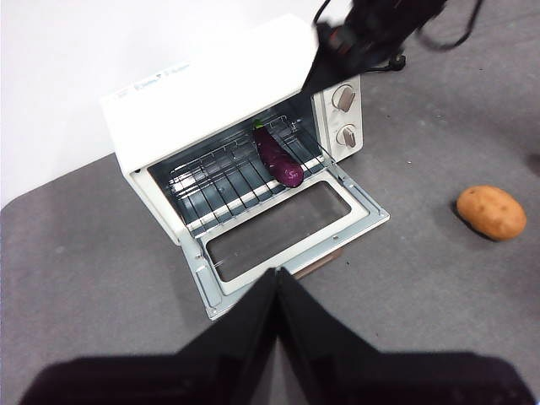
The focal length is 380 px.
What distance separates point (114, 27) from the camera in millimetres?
716

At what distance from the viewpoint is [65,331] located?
0.601 m

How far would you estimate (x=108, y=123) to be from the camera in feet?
1.881

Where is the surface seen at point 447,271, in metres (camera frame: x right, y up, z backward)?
(0.235, -0.094, -0.531)

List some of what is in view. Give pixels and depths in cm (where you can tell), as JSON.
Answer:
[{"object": "door", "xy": [283, 232], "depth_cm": 63.3}, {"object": "wire rack", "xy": [221, 173]}]

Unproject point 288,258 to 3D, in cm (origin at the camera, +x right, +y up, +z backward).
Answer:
(1.6, -8.0, -54.7)

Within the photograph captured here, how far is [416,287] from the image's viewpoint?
526 mm

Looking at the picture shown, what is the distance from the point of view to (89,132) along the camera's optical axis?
2.714 feet

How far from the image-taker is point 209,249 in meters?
0.642

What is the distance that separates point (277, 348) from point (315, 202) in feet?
1.772

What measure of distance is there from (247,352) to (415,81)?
2.730ft

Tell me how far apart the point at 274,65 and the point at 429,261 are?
1.193 feet

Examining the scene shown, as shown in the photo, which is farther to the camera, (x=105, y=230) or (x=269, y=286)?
(x=105, y=230)

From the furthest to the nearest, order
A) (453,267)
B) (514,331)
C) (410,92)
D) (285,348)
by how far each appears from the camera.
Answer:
(410,92), (453,267), (514,331), (285,348)

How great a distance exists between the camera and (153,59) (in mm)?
785

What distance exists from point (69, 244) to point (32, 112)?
27.1 centimetres

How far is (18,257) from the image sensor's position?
72.7 centimetres

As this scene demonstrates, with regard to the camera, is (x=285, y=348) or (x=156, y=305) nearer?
(x=285, y=348)
